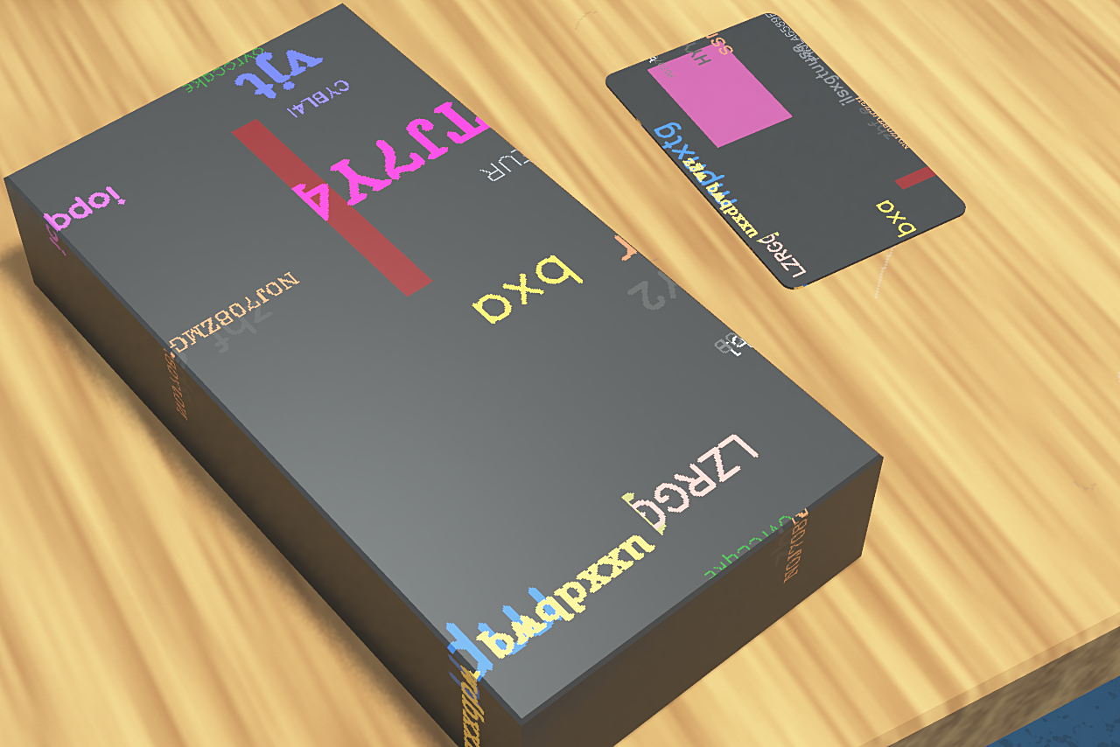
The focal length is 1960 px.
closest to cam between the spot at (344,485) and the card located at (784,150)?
spot at (344,485)
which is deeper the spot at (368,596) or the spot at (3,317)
spot at (3,317)
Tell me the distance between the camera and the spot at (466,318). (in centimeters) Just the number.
40.9
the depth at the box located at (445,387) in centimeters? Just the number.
39.7
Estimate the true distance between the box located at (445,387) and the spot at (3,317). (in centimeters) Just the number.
12.3
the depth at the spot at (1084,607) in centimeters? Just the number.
40.8
